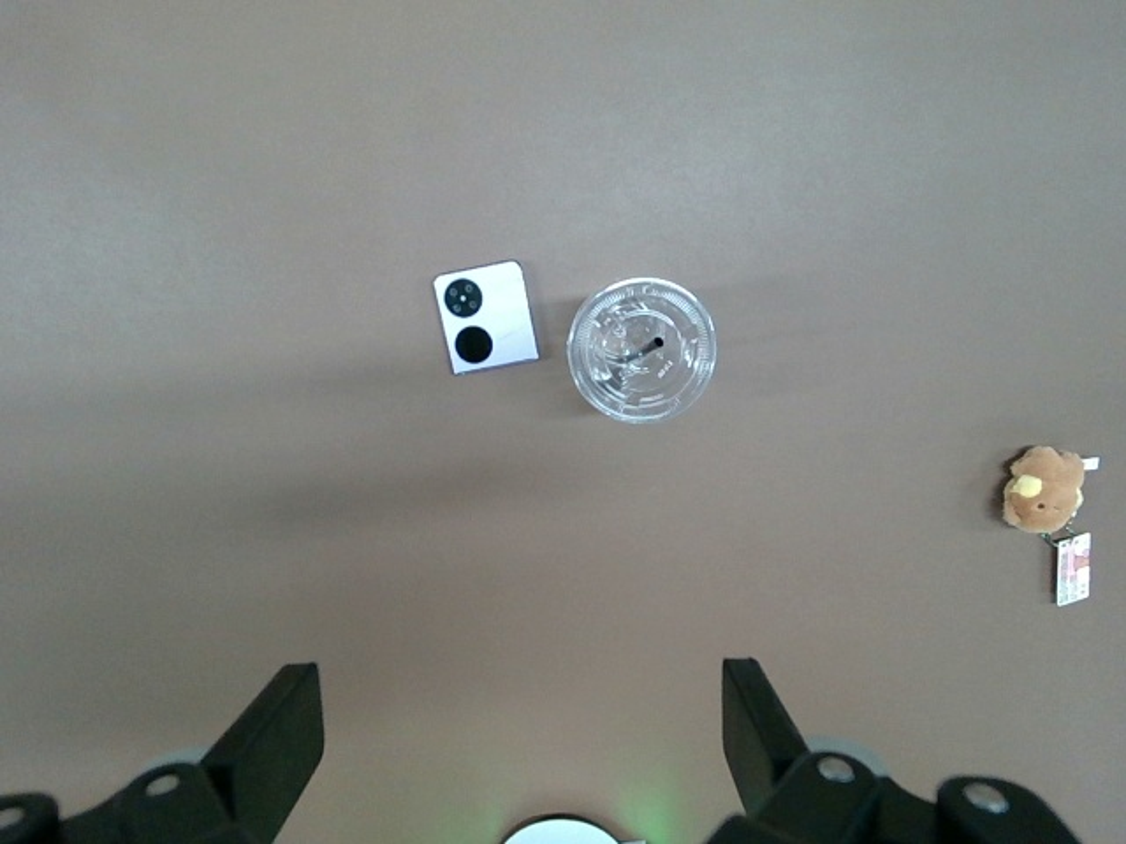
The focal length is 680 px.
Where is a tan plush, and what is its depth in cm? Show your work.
Location: (1042, 493)
Edges: (1043, 447), (1043, 531)
Size in the image = 531 - 447 = 84 px
Real size ≈ 7.7 cm
Depth = focal length * real size / size in the image = 680 * 7.7 / 84 = 62.3 cm
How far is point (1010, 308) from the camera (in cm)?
58.5
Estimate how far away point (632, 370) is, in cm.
46.4
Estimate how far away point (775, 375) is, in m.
0.599
